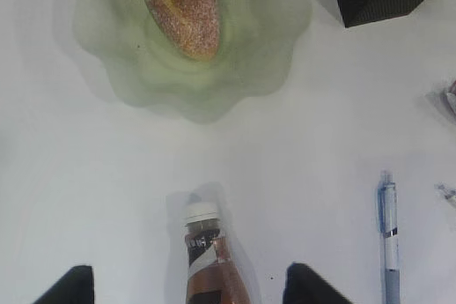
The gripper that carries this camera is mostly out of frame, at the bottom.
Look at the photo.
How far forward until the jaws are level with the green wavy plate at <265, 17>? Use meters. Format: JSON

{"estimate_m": 0.371}

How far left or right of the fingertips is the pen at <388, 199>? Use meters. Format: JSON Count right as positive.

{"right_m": 0.198}

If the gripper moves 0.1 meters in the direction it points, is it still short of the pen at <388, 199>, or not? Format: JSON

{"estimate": true}

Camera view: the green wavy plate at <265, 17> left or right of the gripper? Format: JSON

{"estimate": "right"}

